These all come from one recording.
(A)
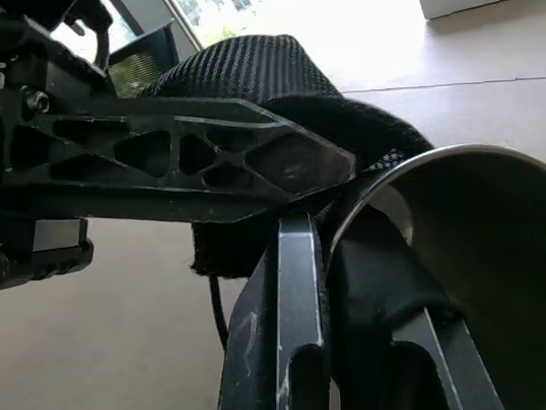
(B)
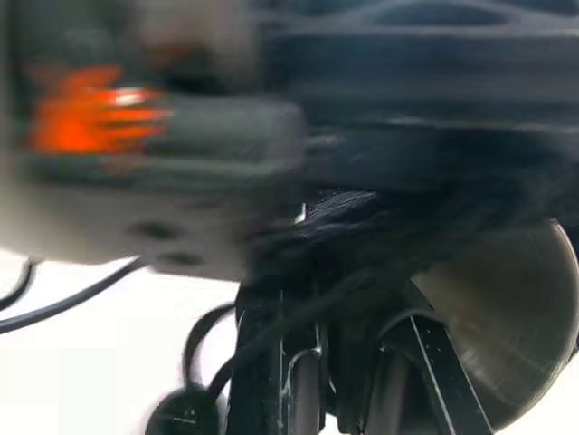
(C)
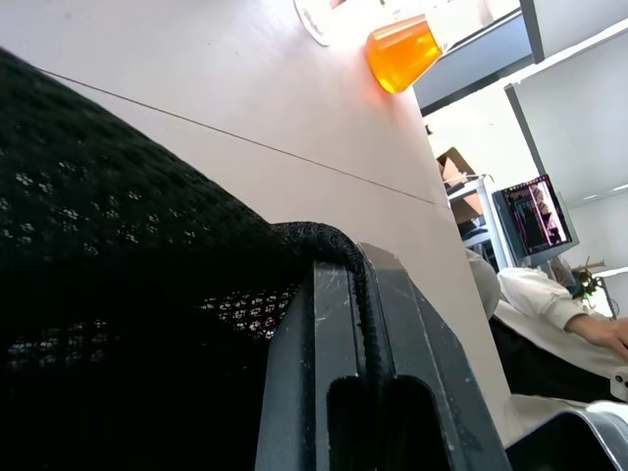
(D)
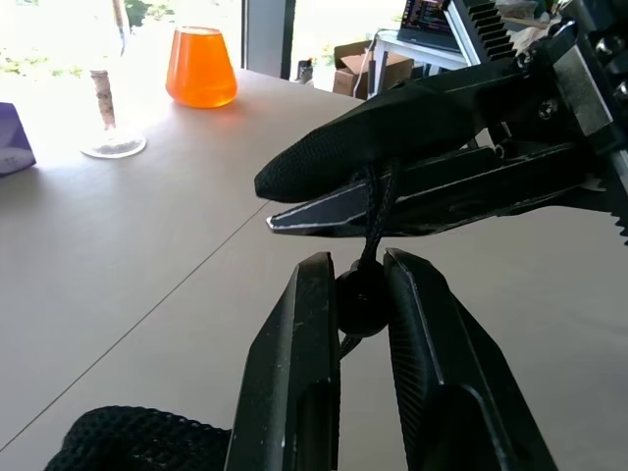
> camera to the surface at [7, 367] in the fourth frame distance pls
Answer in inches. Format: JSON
{"estimate_in": 8.3}
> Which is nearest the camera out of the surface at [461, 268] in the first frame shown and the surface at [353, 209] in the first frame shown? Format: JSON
{"estimate": "surface at [353, 209] in the first frame shown"}
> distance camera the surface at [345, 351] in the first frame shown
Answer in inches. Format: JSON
{"estimate_in": 2.4}
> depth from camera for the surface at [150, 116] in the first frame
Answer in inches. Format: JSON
{"estimate_in": 3.3}
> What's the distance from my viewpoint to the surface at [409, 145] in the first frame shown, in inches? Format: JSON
{"estimate_in": 3.6}
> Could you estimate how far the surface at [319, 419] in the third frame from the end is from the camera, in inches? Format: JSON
{"estimate_in": 2.4}
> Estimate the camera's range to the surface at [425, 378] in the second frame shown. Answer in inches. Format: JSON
{"estimate_in": 2.2}
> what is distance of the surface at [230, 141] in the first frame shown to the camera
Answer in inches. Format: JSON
{"estimate_in": 3.3}
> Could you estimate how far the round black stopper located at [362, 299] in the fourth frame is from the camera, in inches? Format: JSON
{"estimate_in": 3.5}
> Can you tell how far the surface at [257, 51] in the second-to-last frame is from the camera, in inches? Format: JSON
{"estimate_in": 12.7}
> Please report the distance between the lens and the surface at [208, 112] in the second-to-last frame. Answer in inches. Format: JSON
{"estimate_in": 9.7}
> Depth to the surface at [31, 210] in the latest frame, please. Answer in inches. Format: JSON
{"estimate_in": 12.7}
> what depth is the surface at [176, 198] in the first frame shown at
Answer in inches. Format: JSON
{"estimate_in": 3.4}
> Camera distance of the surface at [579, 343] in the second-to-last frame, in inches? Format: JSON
{"estimate_in": 35.9}
